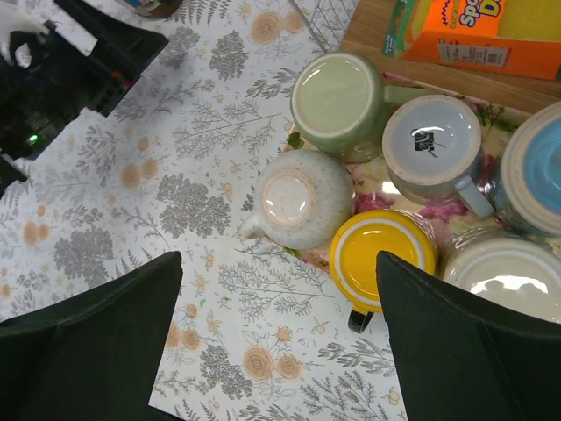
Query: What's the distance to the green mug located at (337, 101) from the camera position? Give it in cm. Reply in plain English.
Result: The distance between the lens and the green mug located at (337, 101) is 28.3 cm.
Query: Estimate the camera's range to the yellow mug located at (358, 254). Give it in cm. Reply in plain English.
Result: Relative to the camera, the yellow mug located at (358, 254) sits at a depth of 27.7 cm.
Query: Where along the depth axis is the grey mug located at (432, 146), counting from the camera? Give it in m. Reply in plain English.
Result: Relative to the camera, the grey mug located at (432, 146) sits at a depth of 0.252 m.
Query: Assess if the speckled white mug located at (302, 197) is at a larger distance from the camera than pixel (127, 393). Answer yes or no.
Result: yes
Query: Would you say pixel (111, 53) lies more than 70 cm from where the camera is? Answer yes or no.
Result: no
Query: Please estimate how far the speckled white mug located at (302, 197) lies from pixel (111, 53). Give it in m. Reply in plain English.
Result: Pixel (111, 53) lies at a distance from the speckled white mug located at (302, 197) of about 0.257 m.
